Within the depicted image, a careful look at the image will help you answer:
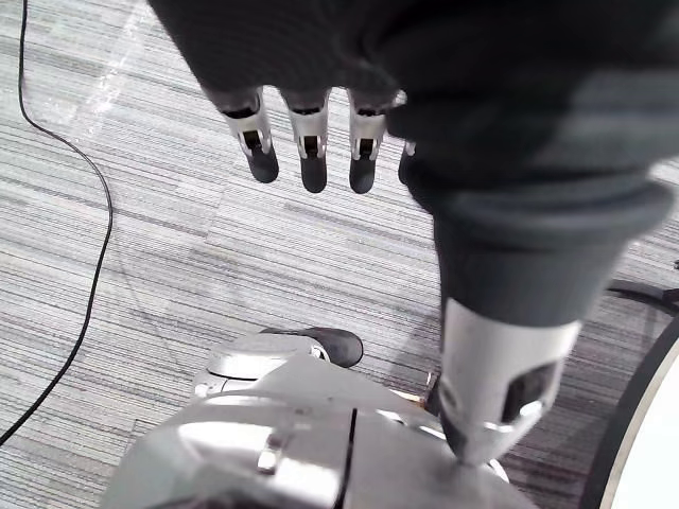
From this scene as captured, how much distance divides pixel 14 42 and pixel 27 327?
55.9cm

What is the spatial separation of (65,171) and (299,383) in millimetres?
683

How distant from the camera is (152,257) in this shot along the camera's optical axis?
56.1 centimetres

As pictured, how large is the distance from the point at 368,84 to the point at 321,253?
0.488 metres

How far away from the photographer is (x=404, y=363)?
21.45 inches

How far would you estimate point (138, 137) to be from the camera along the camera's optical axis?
595 millimetres

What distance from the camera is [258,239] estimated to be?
0.574 m

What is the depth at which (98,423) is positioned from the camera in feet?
1.687

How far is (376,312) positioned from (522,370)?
496 millimetres

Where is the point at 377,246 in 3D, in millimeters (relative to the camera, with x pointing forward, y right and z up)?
(583, 52, 31)

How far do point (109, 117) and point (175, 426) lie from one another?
709mm

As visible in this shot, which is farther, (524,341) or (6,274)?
(6,274)

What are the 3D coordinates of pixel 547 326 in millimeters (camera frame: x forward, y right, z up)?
(62, 39, -12)

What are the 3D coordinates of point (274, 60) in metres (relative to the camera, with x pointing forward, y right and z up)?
(0.082, -0.019, 0.052)

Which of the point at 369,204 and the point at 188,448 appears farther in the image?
the point at 369,204

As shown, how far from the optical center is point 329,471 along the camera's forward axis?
0.293ft

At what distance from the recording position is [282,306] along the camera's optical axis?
0.554 meters

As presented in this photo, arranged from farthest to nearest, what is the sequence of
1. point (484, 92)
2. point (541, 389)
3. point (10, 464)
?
point (10, 464), point (541, 389), point (484, 92)

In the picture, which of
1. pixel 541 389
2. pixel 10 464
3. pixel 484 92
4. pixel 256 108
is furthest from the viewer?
pixel 10 464

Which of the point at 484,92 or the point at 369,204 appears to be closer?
the point at 484,92

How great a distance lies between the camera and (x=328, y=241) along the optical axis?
1.902 ft

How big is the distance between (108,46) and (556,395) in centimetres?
104.9

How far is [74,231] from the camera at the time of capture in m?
0.562
